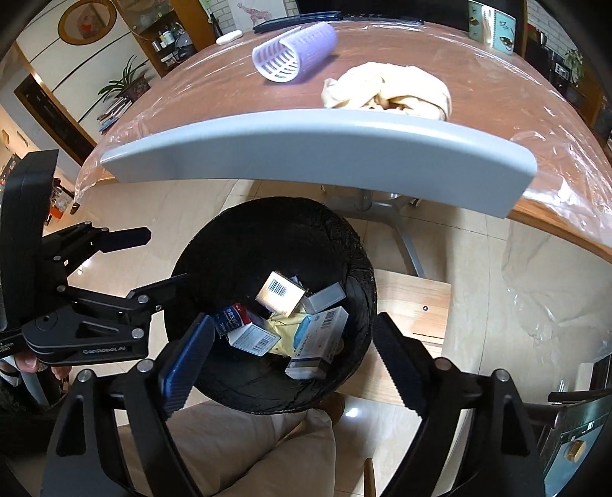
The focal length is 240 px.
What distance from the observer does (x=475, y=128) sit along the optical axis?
82mm

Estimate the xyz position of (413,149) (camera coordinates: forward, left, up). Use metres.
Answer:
(0.072, -0.043, 0.039)

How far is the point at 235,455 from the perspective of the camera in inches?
9.74

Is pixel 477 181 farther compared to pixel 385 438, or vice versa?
pixel 385 438

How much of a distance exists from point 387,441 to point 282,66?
999mm

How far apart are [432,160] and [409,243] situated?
776mm

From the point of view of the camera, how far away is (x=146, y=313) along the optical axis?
0.12 m

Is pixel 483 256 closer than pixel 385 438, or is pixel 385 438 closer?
pixel 385 438

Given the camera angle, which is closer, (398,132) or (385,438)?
(398,132)

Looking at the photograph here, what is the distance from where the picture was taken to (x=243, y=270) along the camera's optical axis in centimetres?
33.9

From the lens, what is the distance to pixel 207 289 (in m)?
0.31

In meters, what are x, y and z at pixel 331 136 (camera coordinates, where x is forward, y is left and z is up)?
(0.081, -0.014, 0.046)

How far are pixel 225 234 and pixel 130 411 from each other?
0.852ft

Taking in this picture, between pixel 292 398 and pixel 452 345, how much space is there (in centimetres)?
77.4

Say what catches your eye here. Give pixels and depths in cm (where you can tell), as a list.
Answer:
- plastic-covered wooden table [421, 50]
- purple roller [295, 52]
- barcode box [281, 293]
- crumpled cloth [386, 94]: 7.7 cm
- bin [344, 245]: 24.9 cm
- grey board [318, 153]: 9.2 cm

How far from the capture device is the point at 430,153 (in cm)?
7.0

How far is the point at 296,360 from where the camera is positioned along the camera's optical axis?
253 millimetres

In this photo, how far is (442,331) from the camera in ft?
1.19
